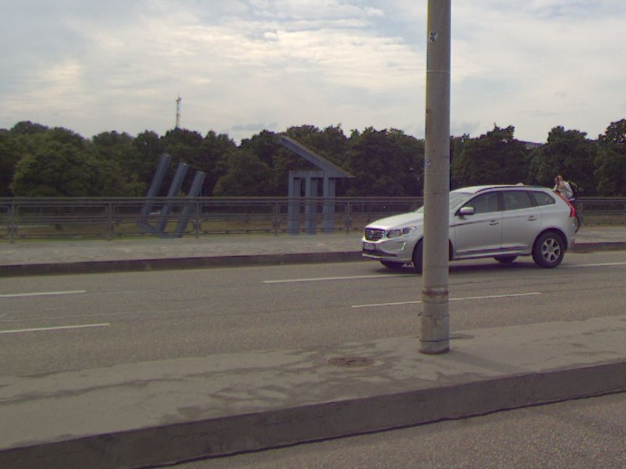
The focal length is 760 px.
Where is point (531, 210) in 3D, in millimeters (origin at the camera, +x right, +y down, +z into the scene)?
(4483, -452, 15220)

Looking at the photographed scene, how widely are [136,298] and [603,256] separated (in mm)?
10441

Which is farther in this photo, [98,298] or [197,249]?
[197,249]

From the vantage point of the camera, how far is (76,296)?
10.2 m

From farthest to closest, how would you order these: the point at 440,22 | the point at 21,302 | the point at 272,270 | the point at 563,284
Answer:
1. the point at 272,270
2. the point at 563,284
3. the point at 21,302
4. the point at 440,22

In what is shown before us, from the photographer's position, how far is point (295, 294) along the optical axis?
33.3 ft

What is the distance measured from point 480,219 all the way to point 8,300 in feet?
27.7

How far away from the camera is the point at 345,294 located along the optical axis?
976 centimetres

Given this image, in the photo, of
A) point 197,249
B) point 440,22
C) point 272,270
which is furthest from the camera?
point 197,249

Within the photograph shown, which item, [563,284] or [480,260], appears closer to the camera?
[563,284]

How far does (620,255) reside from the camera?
16209mm

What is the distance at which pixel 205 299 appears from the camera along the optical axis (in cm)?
970

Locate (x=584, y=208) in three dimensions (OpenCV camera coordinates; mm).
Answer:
(5743, -497, 15608)

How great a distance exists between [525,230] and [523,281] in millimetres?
4185

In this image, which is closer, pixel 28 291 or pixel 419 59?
pixel 419 59

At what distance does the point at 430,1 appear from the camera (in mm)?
5279

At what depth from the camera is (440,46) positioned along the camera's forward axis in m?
5.30

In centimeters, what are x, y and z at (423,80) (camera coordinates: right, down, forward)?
(79, -105, 534)

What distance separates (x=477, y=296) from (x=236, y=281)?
3.91 metres

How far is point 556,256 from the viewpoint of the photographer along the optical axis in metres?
16.1

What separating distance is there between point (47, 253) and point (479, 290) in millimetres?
8925

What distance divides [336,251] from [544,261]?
485cm

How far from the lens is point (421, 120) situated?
17.7 ft
